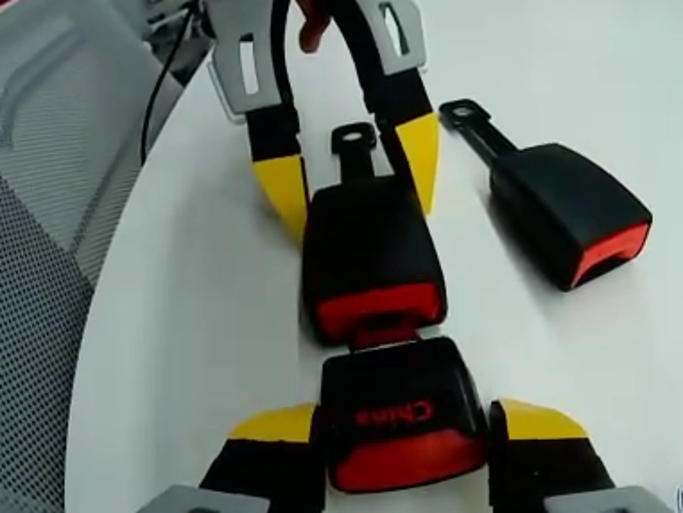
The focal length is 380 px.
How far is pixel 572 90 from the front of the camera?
0.241 metres

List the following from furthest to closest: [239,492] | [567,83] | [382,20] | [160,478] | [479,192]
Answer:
1. [567,83]
2. [479,192]
3. [382,20]
4. [160,478]
5. [239,492]

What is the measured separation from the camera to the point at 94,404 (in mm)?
147

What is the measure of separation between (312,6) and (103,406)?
22.9cm

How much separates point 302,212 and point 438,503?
13.0 cm

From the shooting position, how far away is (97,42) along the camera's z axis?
27.3 cm

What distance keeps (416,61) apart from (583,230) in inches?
4.09

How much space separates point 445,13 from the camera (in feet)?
1.312

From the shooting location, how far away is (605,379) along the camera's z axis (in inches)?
4.46

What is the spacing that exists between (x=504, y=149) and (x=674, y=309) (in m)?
0.126

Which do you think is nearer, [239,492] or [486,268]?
[239,492]

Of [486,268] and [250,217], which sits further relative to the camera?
[250,217]

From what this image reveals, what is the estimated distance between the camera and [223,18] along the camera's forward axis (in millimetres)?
134

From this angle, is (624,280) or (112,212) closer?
(624,280)

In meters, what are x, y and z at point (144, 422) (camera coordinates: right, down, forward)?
(-0.088, 0.072, 0.139)

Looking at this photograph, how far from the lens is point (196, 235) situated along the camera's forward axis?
8.10 inches

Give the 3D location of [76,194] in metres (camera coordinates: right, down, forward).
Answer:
(-0.208, -0.044, 0.239)

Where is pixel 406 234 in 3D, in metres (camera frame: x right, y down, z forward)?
(0.024, -0.009, 0.143)

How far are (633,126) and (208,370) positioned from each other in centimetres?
30.6

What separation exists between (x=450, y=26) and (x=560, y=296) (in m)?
0.361

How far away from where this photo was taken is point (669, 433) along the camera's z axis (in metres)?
0.091

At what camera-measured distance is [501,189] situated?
0.167 metres

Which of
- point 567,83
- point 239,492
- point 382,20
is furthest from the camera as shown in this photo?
point 567,83
